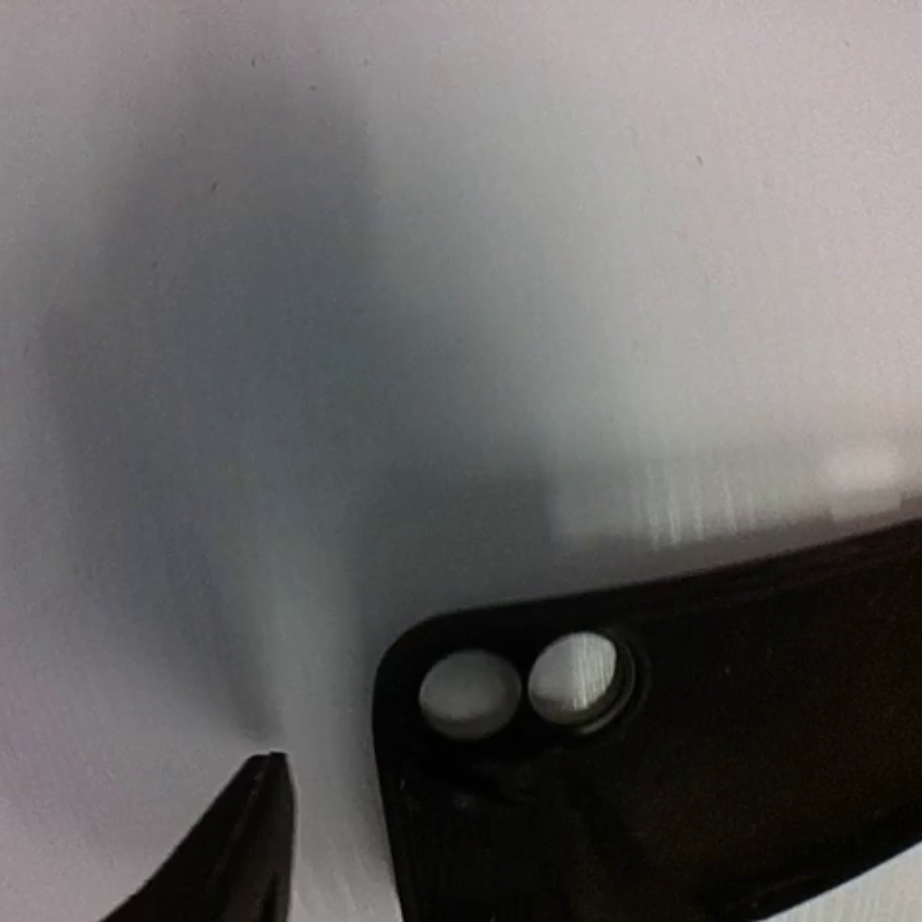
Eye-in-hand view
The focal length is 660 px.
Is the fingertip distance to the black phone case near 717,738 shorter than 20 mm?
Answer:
Nope.
